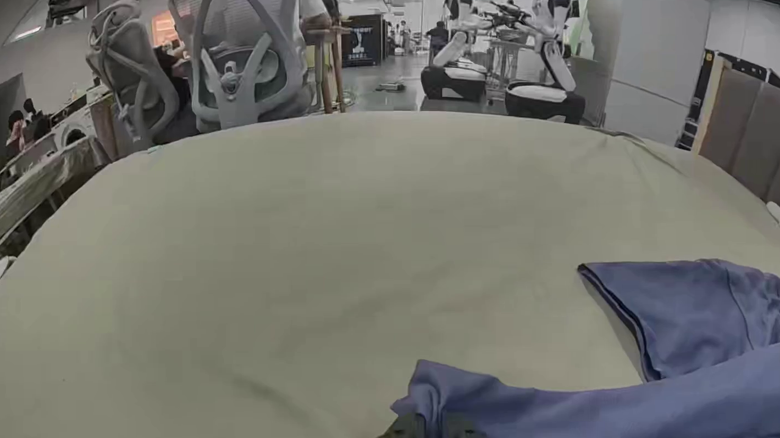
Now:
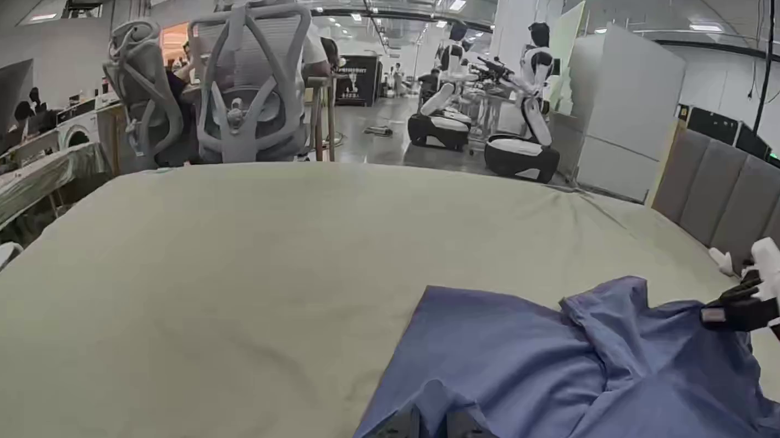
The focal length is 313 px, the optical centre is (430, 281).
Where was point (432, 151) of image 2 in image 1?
[449, 103]
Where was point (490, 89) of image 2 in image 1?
[505, 36]
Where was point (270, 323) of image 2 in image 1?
[261, 332]
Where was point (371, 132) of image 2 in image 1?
[382, 88]
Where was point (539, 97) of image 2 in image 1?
[559, 41]
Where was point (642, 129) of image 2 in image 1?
[670, 73]
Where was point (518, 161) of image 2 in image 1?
[541, 108]
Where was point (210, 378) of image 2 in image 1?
[182, 428]
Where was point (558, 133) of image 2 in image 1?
[582, 78]
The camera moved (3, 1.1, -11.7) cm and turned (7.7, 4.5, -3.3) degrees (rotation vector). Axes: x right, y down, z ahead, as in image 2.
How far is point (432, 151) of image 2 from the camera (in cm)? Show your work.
In image 1: (449, 103)
Lens distortion: too large to triangulate
Depth ~ 329.6 cm
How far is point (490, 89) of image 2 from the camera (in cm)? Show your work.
In image 1: (505, 36)
Lens distortion: too large to triangulate
Depth ~ 313.6 cm
